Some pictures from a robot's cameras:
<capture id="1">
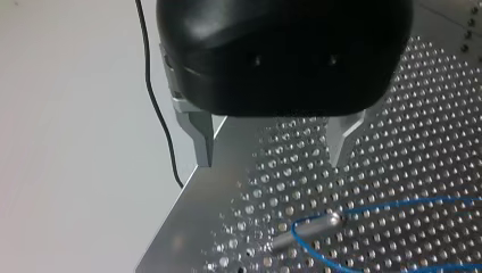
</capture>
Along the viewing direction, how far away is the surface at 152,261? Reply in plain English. Around 33.4 centimeters.
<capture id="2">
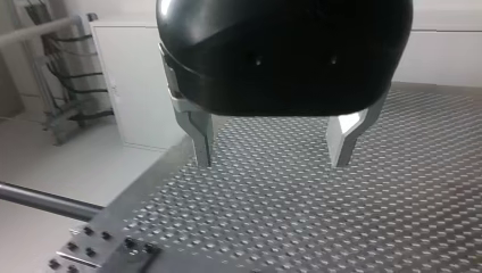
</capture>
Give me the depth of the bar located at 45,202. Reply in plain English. Somewhere near 57.3 centimeters.
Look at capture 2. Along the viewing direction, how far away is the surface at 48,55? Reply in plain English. 204.4 centimeters.
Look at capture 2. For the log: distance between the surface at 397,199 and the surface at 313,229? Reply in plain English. Looks like 13.8 centimeters.
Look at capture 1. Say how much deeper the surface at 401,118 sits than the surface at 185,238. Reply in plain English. 10.4 centimeters, approximately.
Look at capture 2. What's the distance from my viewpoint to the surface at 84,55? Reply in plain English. It's 217.6 centimeters away.
